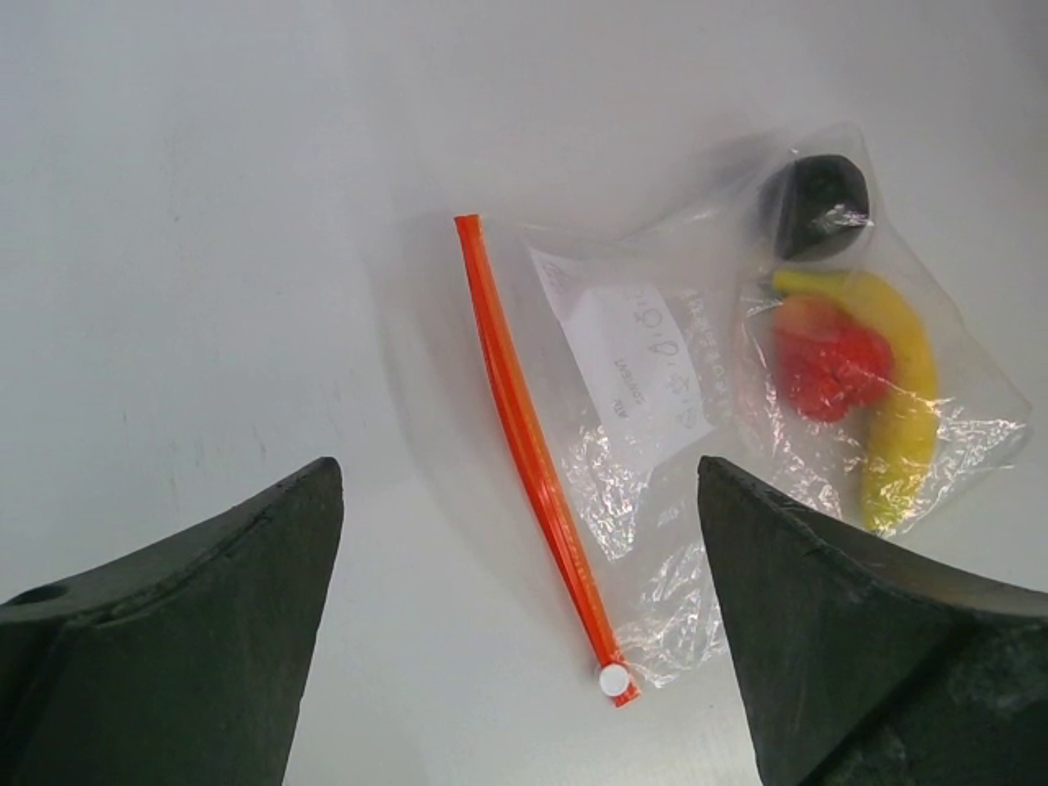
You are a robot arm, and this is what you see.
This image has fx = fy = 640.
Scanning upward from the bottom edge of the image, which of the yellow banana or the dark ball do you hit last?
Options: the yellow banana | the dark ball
the dark ball
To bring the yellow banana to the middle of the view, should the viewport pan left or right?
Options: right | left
right
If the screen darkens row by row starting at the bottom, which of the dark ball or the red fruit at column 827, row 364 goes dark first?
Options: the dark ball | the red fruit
the red fruit
